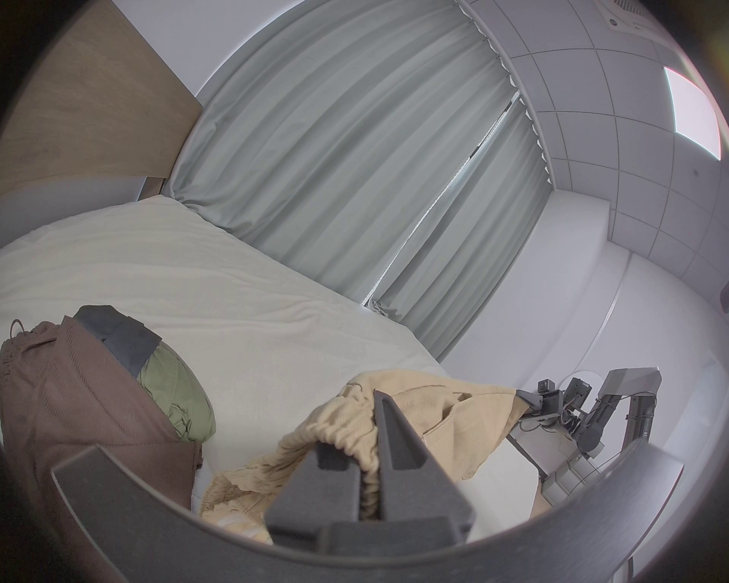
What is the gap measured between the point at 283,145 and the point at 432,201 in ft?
3.311

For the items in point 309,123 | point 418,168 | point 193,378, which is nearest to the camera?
point 193,378

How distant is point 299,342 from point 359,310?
75.6cm

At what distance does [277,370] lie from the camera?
1.296 ft

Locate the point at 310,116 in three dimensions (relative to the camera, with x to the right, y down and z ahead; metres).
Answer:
(-0.278, -0.903, 0.787)

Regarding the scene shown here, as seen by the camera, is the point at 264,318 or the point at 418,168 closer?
the point at 264,318

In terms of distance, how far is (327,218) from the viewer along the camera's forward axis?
1.087m

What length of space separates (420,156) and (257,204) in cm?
102.9

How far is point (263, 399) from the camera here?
0.308m

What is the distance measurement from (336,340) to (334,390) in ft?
0.864

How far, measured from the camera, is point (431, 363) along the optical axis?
1.246 metres

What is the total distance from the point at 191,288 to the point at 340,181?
0.912 meters

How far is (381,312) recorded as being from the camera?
5.080ft

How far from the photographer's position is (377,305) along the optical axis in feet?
5.040

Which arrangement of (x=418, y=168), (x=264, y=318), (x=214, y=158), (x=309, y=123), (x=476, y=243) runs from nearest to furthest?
(x=264, y=318) → (x=214, y=158) → (x=309, y=123) → (x=418, y=168) → (x=476, y=243)

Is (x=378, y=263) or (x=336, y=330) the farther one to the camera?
(x=378, y=263)

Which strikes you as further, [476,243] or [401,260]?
[476,243]

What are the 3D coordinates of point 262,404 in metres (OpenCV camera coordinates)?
(-0.182, 0.201, 0.297)

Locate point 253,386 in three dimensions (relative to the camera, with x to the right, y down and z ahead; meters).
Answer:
(-0.208, 0.179, 0.318)

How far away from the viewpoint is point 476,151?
1227 millimetres

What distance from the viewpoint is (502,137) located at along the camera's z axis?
120.4 cm

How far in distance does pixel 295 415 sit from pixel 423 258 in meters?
1.340

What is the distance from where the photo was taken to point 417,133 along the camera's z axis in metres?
1.011
